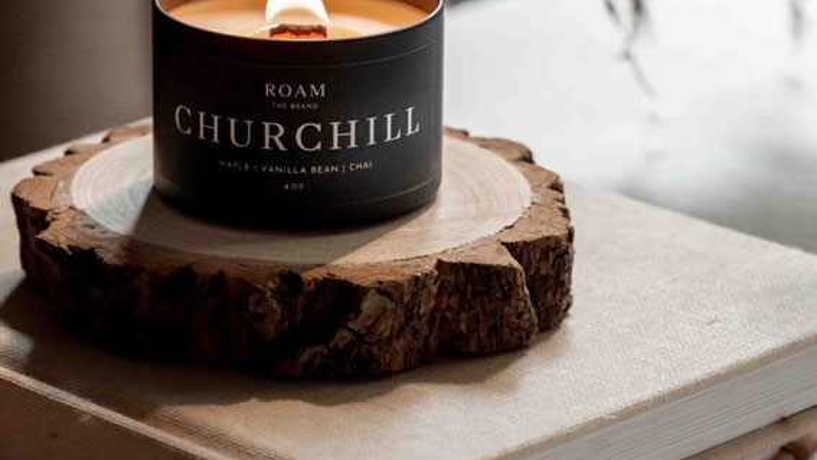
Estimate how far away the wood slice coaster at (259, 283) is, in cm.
77.0
